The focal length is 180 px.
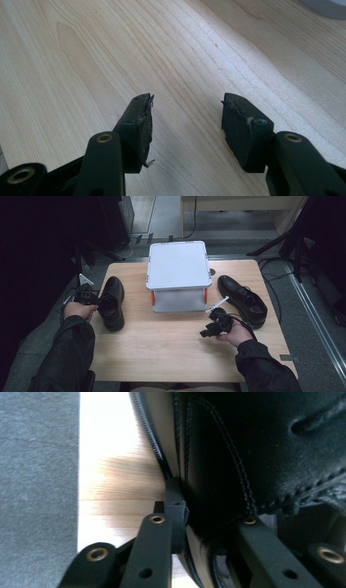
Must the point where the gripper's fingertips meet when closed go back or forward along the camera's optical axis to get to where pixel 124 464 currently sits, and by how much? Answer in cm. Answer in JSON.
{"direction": "forward", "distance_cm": 2.6}

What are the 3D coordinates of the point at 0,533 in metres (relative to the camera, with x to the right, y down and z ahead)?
(-0.707, 0.175, 0.721)

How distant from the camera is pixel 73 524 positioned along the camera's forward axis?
78.1cm

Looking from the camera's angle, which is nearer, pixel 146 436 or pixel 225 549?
pixel 225 549

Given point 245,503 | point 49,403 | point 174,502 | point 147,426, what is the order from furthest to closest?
point 49,403, point 147,426, point 174,502, point 245,503

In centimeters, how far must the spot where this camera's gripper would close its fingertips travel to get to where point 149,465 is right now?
5.0

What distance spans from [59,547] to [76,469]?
363 mm

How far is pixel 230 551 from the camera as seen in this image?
0.251 feet

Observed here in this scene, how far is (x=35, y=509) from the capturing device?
0.736m

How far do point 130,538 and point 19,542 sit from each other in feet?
2.856

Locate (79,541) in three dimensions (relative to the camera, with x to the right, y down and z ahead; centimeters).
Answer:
(-7.7, 4.2, 14.5)

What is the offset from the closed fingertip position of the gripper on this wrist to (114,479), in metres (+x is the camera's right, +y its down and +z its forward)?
(-0.056, -0.016, 0.027)

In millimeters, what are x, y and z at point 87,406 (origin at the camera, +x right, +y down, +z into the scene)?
(-61, -60, 125)

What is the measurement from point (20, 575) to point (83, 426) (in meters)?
0.978

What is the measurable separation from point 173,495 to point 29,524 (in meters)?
0.898

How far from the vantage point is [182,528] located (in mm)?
87

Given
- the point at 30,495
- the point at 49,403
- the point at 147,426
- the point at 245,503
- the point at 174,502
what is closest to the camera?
the point at 245,503

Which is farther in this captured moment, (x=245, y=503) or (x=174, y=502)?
(x=174, y=502)

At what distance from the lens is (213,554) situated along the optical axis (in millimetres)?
81

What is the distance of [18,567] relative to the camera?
76.3 centimetres

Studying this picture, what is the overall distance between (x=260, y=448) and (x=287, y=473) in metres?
0.012

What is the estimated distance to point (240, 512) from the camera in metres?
0.067

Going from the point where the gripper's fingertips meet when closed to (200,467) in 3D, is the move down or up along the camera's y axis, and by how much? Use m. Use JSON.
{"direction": "up", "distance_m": 0.017}

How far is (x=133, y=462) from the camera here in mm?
141

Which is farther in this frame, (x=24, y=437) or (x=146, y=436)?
(x=24, y=437)

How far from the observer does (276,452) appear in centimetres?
5.6

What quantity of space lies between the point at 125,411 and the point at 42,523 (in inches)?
32.83
